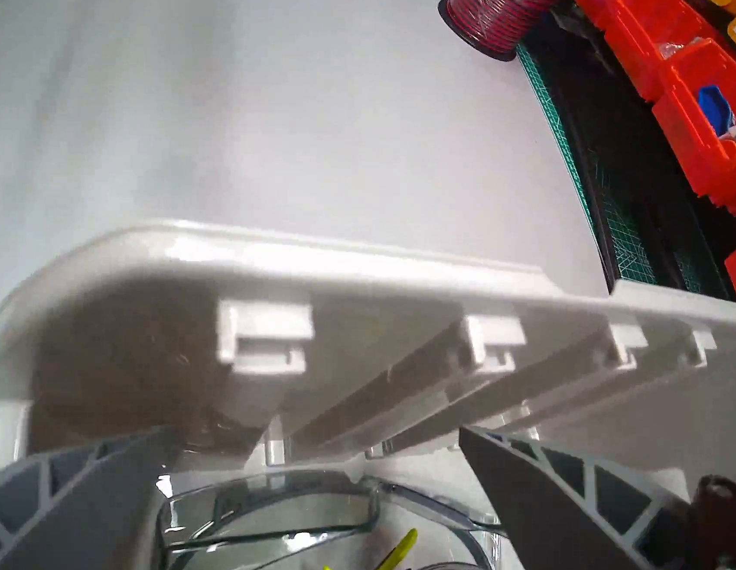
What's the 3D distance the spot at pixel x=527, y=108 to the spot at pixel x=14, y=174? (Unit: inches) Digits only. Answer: 16.3
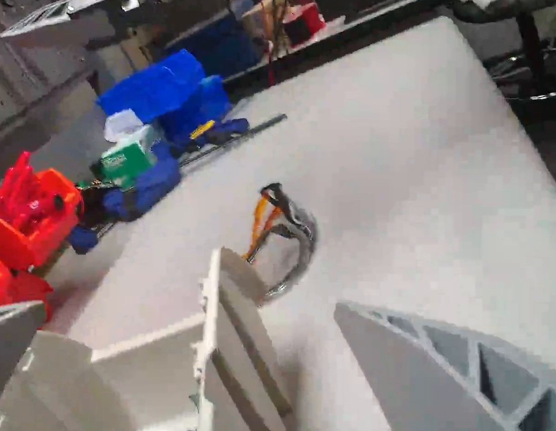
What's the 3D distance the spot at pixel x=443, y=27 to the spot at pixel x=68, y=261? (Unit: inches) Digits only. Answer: 27.8
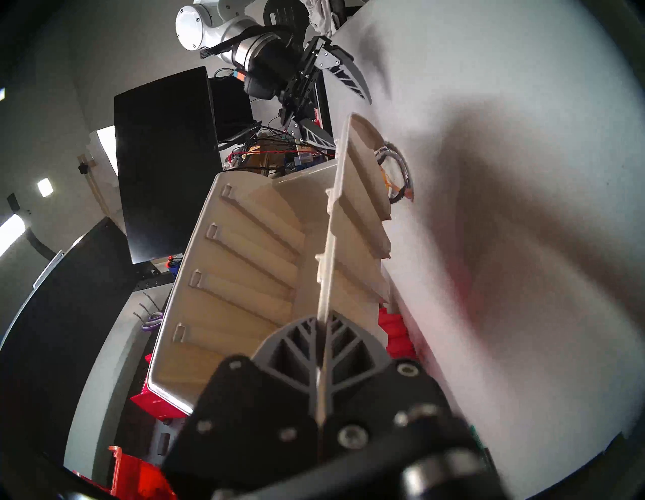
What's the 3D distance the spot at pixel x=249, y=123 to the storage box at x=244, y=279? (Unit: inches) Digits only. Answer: 85.6
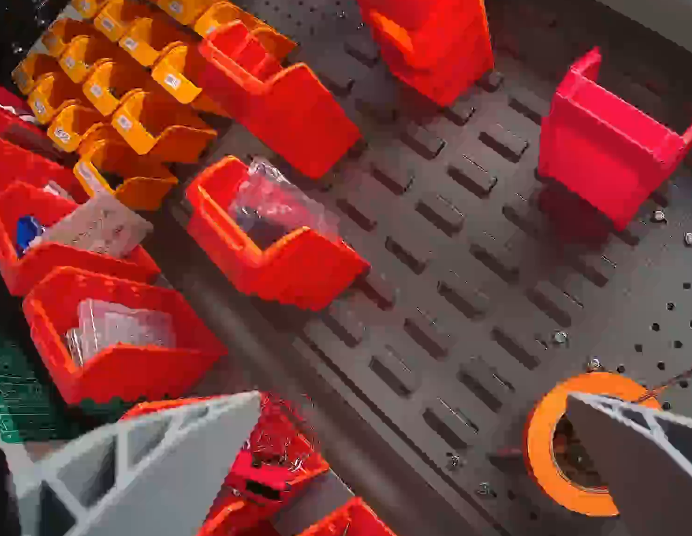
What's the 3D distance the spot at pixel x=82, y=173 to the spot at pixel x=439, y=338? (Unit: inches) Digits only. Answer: 18.2
